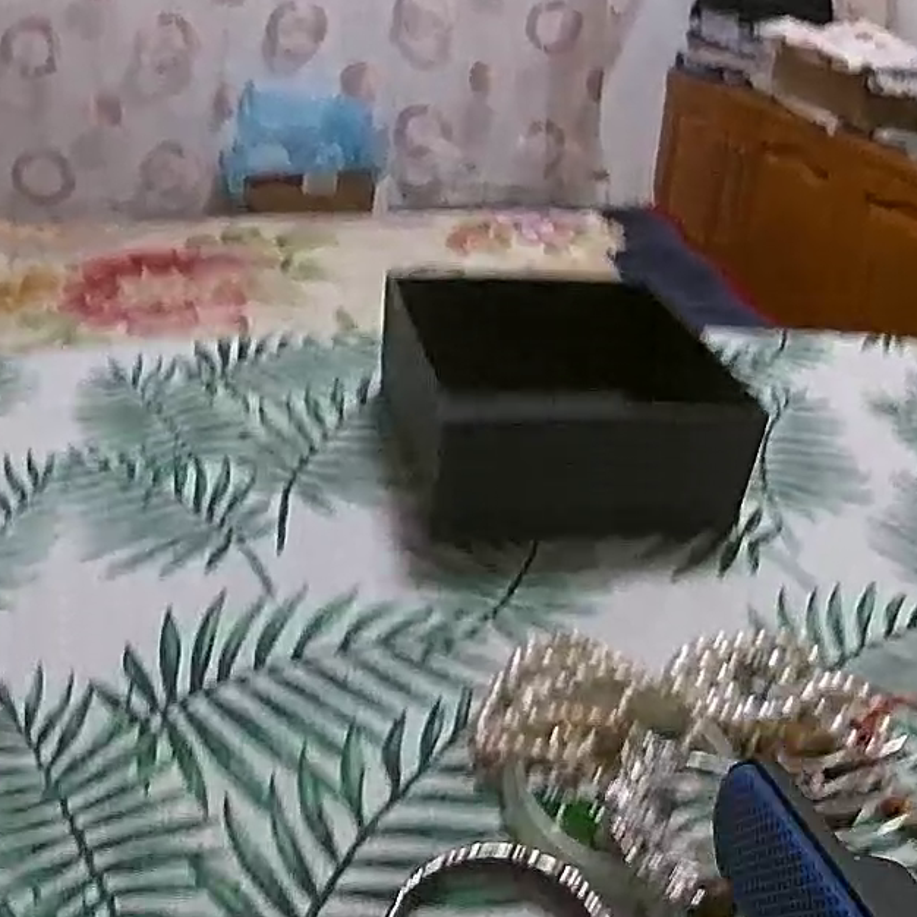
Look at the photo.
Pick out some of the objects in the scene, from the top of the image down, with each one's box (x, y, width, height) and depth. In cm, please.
- blue plastic bag: [220, 82, 161, 122], 201.6 cm
- black box: [382, 274, 386, 267], 41.6 cm

